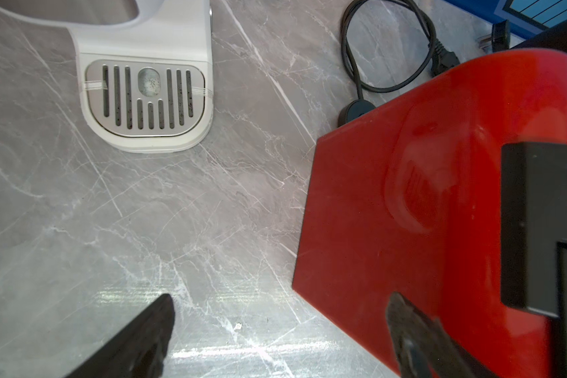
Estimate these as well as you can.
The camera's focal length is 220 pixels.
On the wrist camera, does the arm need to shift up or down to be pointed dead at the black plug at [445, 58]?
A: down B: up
B
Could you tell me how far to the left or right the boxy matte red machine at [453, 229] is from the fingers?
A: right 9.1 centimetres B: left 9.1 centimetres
A
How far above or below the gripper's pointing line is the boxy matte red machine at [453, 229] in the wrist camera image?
up 1.2 centimetres
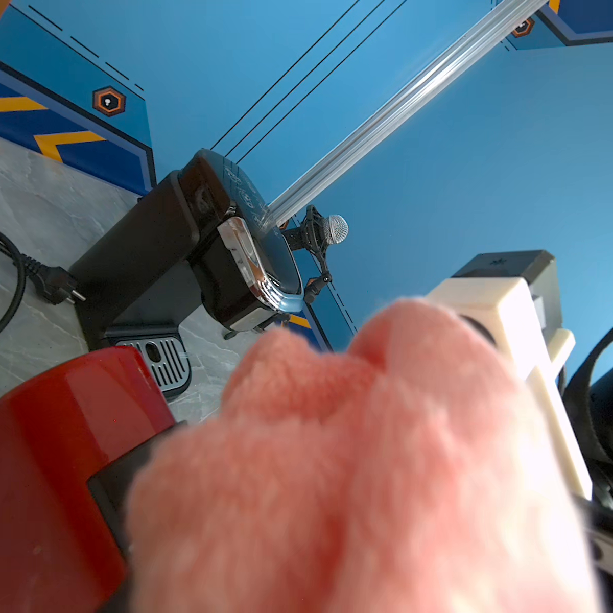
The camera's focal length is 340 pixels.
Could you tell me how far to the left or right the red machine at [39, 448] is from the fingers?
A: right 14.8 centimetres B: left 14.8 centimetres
B
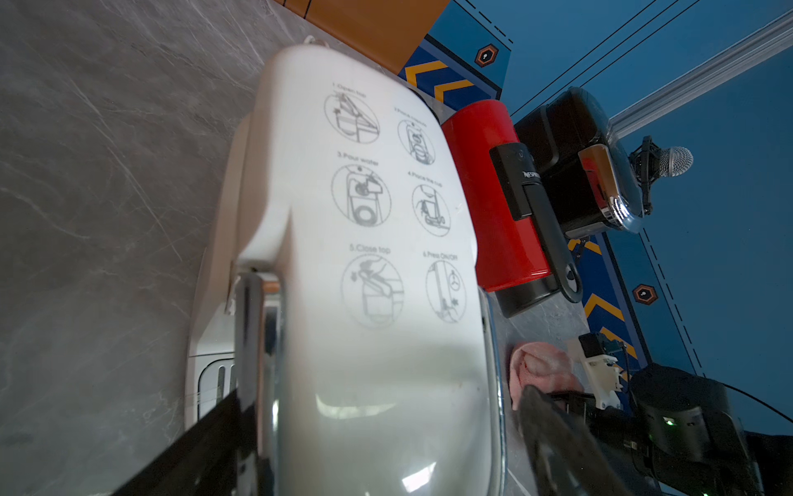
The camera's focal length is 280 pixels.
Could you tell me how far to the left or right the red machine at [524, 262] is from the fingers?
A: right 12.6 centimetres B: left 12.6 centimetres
A
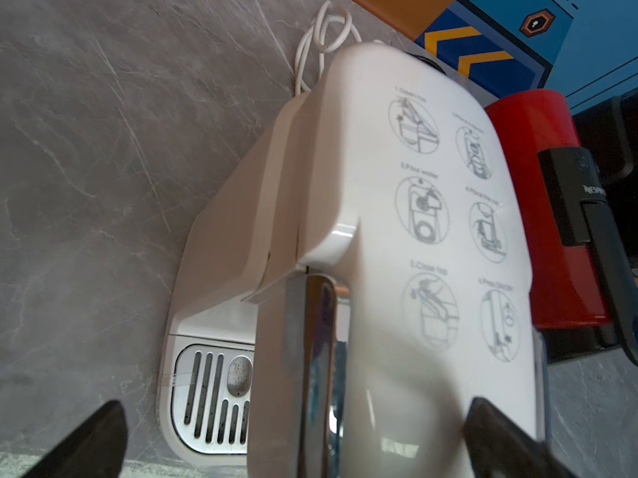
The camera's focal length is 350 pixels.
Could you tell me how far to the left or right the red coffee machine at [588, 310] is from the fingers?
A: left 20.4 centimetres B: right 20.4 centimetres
B
